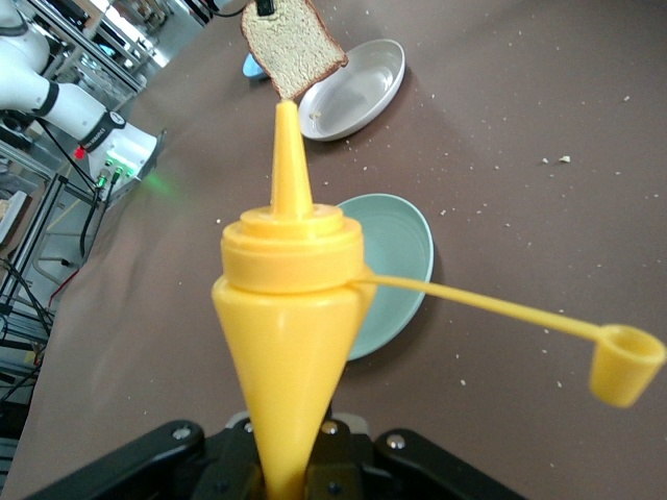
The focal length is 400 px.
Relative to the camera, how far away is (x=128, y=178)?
1.072 meters

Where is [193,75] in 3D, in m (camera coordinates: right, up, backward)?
(-0.453, 0.559, -1.269)

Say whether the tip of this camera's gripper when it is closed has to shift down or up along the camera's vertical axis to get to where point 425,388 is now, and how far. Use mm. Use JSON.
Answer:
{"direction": "down", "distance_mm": 57}

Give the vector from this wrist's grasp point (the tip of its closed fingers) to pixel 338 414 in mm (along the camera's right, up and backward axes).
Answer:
(13, -91, -210)

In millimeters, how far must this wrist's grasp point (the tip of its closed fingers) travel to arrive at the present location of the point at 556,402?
213

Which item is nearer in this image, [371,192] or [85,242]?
[371,192]

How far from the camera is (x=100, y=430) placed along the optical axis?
59.5 cm

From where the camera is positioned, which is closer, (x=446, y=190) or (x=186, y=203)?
(x=446, y=190)

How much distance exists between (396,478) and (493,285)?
0.926 feet

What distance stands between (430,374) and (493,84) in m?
0.351

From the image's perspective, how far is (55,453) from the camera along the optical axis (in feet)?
2.078

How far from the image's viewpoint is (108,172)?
3.479 ft

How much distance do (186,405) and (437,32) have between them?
2.086ft

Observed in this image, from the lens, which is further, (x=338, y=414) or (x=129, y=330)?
(x=129, y=330)

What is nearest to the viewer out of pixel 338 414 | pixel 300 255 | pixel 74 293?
pixel 300 255

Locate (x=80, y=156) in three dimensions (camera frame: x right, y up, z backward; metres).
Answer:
(-0.668, 0.249, -1.046)

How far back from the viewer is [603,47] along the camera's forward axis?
41.4cm

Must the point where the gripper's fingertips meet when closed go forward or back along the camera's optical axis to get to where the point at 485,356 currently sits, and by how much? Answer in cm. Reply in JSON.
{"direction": "forward", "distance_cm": 16.6}

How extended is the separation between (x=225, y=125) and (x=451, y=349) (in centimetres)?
75.1

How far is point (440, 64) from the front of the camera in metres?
0.561

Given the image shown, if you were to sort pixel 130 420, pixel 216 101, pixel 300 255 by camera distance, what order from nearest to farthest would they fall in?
pixel 300 255 < pixel 130 420 < pixel 216 101

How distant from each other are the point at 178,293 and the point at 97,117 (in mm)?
618

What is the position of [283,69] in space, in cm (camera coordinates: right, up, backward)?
(-6.3, 22.2, -48.8)

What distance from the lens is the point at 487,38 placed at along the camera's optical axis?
531mm

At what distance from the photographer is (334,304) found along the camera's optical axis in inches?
3.70

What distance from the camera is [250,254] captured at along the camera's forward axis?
9.8 centimetres

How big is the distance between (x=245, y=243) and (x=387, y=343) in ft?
1.020
